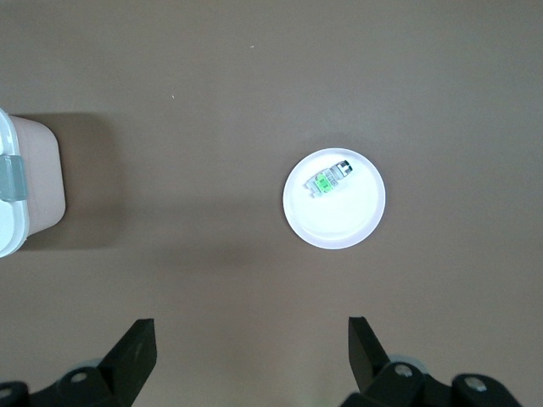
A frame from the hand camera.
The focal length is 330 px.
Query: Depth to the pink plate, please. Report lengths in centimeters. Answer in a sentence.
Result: I don't see the pink plate anywhere in the frame.
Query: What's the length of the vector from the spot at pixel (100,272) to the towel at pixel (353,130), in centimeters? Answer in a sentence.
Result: This photo doesn't show any towel.
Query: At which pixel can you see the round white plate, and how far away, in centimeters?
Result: (335,229), 61 cm
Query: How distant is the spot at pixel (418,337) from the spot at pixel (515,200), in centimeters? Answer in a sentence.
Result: The estimated distance from the spot at pixel (418,337) to the spot at pixel (515,200) is 32 cm.
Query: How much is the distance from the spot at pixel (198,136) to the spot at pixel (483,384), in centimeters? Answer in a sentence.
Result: The distance of the spot at pixel (198,136) from the spot at pixel (483,384) is about 57 cm.
